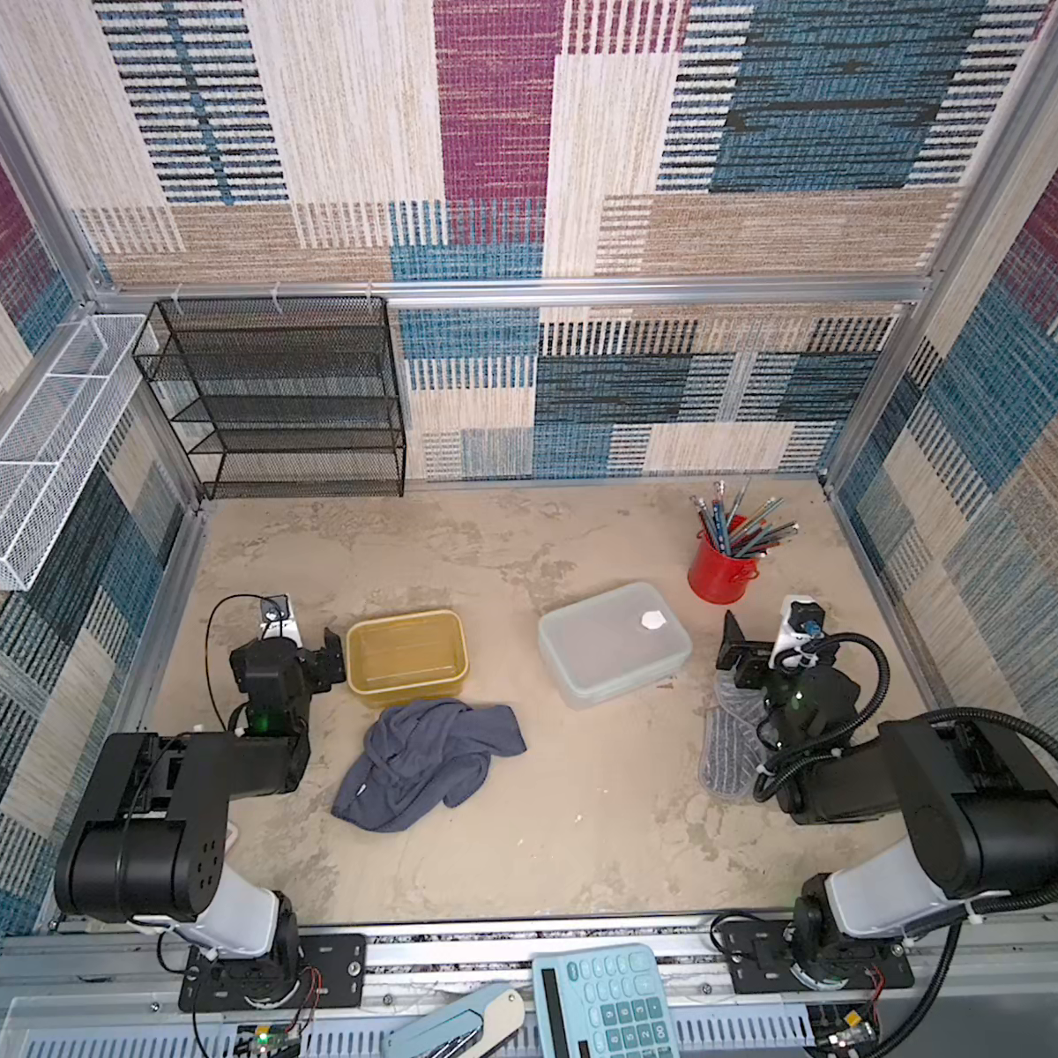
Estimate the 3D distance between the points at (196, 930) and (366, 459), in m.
0.835
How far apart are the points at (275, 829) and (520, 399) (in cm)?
74.8
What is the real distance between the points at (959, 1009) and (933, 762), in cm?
43.8
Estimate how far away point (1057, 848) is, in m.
0.451
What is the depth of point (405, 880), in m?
0.816
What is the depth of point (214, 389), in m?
1.107
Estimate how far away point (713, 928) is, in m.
0.769
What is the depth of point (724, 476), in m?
1.266
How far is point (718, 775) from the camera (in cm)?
88.8
